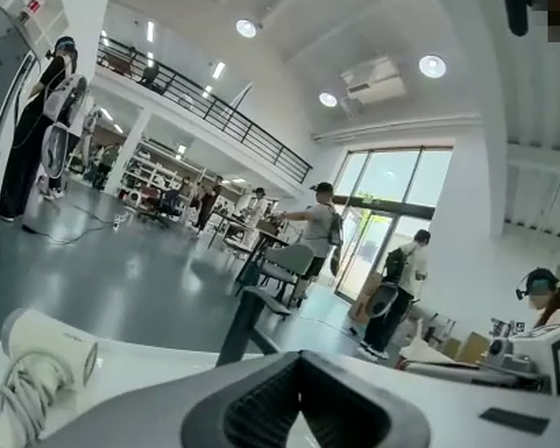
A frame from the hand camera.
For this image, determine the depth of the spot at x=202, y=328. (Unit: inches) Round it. 51
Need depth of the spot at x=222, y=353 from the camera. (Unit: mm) 302
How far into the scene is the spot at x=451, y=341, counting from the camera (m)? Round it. 2.17
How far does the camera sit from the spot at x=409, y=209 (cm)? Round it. 422
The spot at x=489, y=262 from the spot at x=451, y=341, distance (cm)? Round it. 143
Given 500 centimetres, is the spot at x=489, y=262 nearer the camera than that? yep
